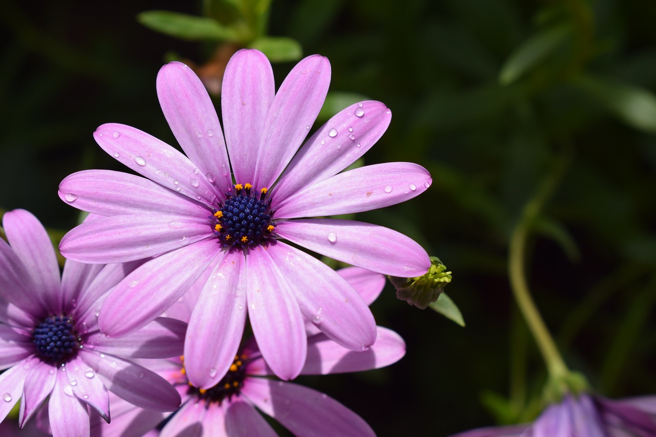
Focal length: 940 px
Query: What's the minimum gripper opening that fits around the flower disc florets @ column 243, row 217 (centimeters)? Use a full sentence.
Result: Side to side, the width of the flower disc florets @ column 243, row 217 is about 1.0 cm.
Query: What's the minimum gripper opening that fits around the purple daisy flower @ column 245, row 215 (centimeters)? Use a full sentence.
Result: Side to side, the width of the purple daisy flower @ column 245, row 215 is about 6.2 cm.
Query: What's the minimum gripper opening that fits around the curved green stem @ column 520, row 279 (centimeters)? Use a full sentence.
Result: Side to side, the width of the curved green stem @ column 520, row 279 is about 0.3 cm.
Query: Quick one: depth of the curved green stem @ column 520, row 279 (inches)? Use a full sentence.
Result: Along the camera's viewing axis, the curved green stem @ column 520, row 279 is 8.5 in out.
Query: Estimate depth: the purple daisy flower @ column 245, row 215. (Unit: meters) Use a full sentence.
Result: Relative to the camera, the purple daisy flower @ column 245, row 215 sits at a depth of 0.164 m.
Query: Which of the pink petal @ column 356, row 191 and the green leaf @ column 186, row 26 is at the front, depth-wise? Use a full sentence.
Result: Between the pink petal @ column 356, row 191 and the green leaf @ column 186, row 26, the one more in the foreground is the pink petal.
